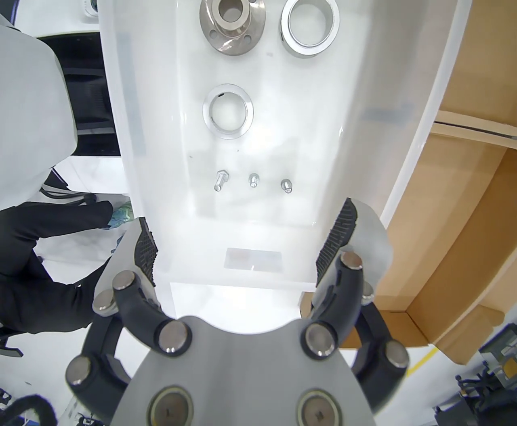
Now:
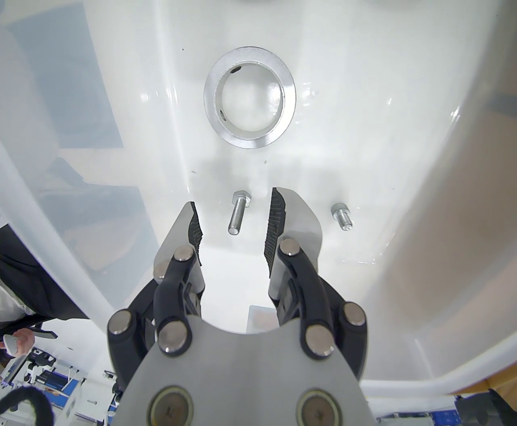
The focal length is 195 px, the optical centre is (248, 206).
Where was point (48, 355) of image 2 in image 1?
[3, 391]
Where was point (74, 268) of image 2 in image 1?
[137, 182]
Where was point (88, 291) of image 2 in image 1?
[139, 200]
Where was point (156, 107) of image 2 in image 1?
[170, 113]
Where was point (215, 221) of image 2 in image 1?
[203, 195]
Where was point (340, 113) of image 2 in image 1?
[280, 121]
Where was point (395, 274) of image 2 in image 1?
[327, 228]
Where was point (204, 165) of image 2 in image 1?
[198, 152]
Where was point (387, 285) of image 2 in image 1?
[323, 238]
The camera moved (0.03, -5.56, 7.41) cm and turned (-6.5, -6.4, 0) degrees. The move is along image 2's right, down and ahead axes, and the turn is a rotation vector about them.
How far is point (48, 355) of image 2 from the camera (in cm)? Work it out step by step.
Match in image 1: (3, 391)
Lens distortion: too large to triangulate
Depth ≈ 417.0 cm
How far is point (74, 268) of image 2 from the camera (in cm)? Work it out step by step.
Match in image 1: (137, 182)
Lens distortion: small
Without the rotation = (137, 182) rotated by (6.5, 6.4, 0) degrees = (162, 161)
Shift in y = 161 - 268 = -107 px
Pixels from centre = 161 - 206 = -45 px
Depth = (focal length * move down - pixels from centre * move ahead) / shift = (195 * (-5.56) - (-45) * 7.41) / (-107) = (-1084.2 - (-333.45)) / (-107) = -750.75 / (-107) = 7.0 cm
